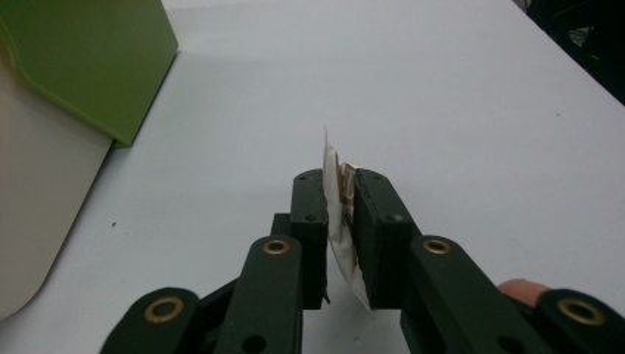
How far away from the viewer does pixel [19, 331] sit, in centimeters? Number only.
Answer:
12.7
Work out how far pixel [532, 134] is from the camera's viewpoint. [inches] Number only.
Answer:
7.0
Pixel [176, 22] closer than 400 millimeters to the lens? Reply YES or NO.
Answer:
YES
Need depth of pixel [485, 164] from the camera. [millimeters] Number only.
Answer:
166
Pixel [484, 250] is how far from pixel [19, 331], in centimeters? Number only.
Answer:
19.2
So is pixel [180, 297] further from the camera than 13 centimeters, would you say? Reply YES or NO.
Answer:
NO
